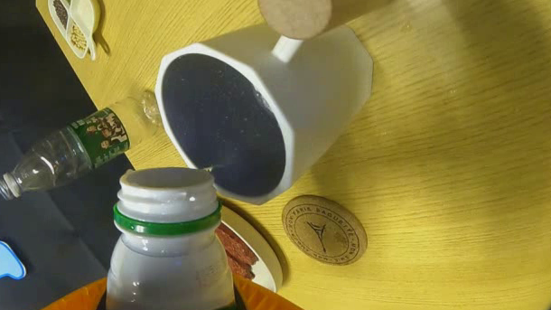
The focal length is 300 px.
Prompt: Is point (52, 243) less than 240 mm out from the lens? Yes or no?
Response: No

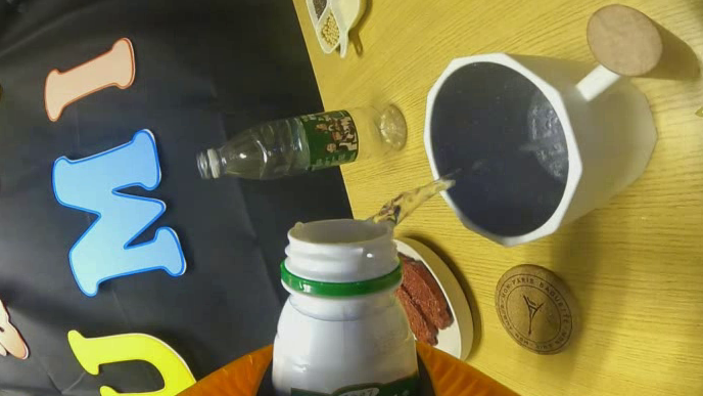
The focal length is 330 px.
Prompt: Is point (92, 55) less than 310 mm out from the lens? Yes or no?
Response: No

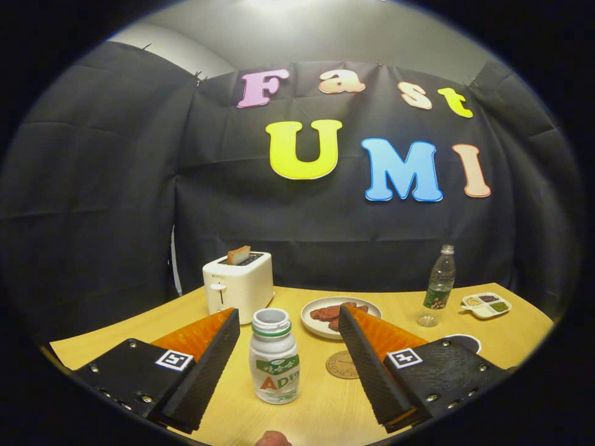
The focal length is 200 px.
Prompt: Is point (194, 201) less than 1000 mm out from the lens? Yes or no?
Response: Yes

